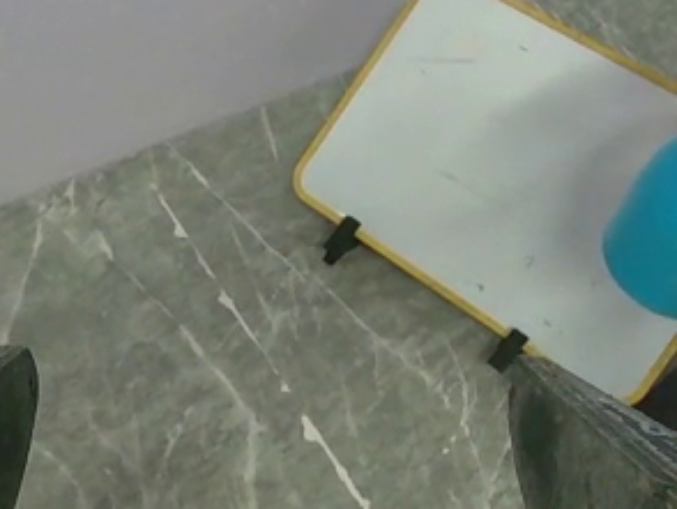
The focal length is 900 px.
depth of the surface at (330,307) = 67.2 cm
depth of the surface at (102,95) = 67.6 cm
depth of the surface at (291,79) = 78.7 cm
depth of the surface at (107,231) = 69.2 cm
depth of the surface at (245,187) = 73.0 cm
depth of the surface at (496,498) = 59.6 cm
